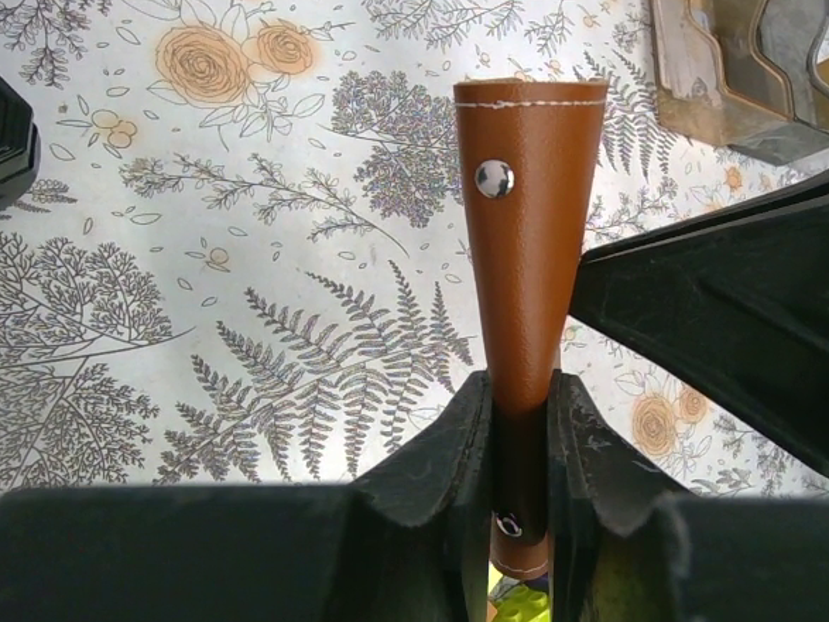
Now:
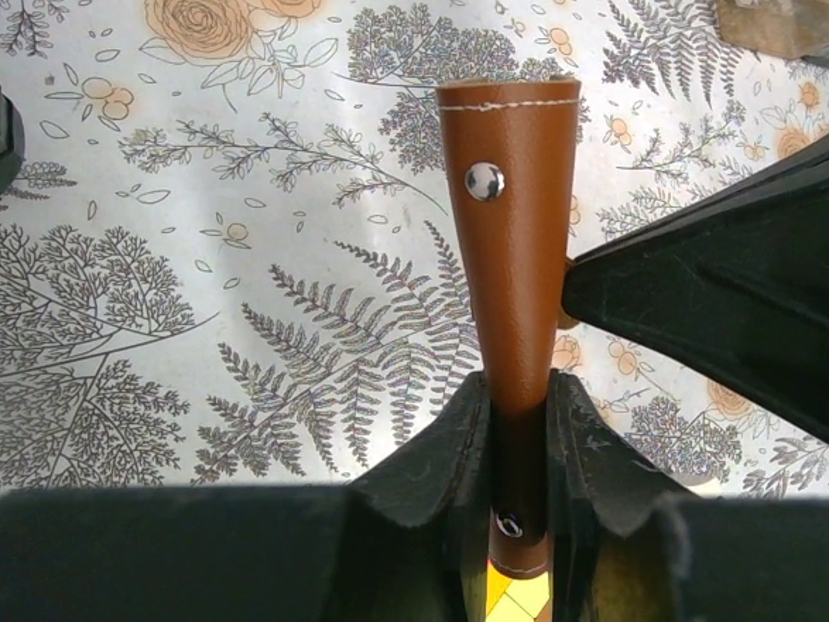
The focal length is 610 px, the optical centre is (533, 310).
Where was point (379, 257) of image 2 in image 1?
[345, 289]
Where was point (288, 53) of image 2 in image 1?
[279, 103]
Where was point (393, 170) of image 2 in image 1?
[364, 213]
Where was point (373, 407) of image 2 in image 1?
[329, 424]
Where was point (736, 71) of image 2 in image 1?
[671, 152]
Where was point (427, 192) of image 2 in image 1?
[392, 235]
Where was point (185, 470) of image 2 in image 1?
[149, 469]
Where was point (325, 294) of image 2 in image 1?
[293, 318]
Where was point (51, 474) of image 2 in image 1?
[21, 465]
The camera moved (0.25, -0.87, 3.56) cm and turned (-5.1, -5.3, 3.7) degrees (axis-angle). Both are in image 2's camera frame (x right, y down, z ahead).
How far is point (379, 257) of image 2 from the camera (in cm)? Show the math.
Match in image 1: (345, 289)
Lens distortion: small
Without the rotation = (345, 289) rotated by (5.1, 5.3, -3.7) degrees = (402, 246)
Parallax in x = 402 − 379 = 23 px
Pixels from centre = 402 − 533 = -131 px
Depth = (focal length × move right − pixels from centre × move ahead) ÷ parallax = (610 × 0.25 − (-131) × 3.56) ÷ 23 = (152.5 − (-466.36)) ÷ 23 = 618.86 ÷ 23 = 26.9 cm
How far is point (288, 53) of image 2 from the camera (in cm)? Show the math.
Match in image 1: (279, 103)
Lens distortion: small
Without the rotation = (279, 103) rotated by (5.1, 5.3, -3.7) degrees = (321, 64)
Parallax in x = 321 − 288 = 33 px
Pixels from centre = 321 − 533 = -212 px
Depth = (focal length × move right − pixels from centre × move ahead) ÷ parallax = (610 × 0.25 − (-212) × 3.56) ÷ 33 = (152.5 − (-754.72)) ÷ 33 = 907.22 ÷ 33 = 27.5 cm
